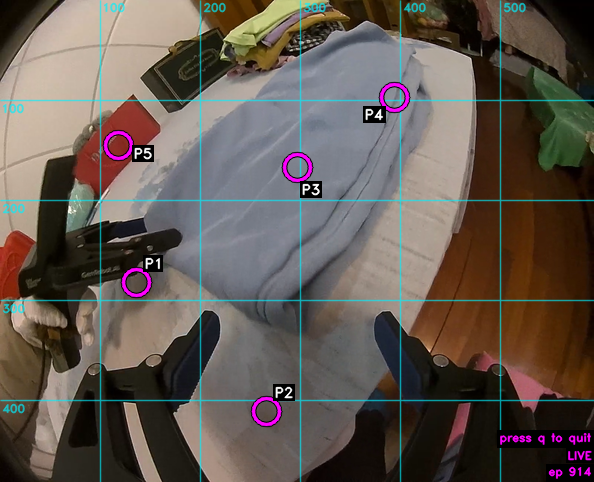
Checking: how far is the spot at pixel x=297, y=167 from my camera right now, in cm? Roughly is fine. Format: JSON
{"result_cm": 18}
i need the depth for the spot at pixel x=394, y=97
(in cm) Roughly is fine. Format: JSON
{"result_cm": 18}
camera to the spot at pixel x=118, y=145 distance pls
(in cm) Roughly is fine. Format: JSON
{"result_cm": 43}
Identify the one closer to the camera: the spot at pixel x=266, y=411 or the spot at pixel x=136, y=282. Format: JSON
{"result": "spot at pixel x=266, y=411"}
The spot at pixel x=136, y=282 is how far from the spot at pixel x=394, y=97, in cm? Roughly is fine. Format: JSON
{"result_cm": 35}
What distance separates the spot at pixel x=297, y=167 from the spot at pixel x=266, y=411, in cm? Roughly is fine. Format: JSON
{"result_cm": 19}
